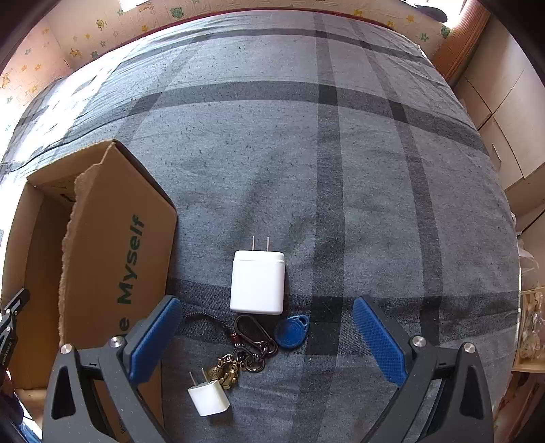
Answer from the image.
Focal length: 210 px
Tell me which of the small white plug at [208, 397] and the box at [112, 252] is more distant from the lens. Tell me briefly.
Looks like the small white plug.
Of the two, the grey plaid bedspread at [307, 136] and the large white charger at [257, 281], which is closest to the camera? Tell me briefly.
the large white charger
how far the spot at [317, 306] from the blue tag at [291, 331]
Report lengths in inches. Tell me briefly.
approx 1.2 inches
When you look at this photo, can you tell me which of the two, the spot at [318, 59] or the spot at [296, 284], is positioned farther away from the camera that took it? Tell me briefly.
Probably the spot at [318, 59].
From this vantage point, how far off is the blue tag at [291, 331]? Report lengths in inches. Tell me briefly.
Around 6.5 inches.
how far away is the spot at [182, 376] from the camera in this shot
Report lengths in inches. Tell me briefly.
6.1 inches or so.
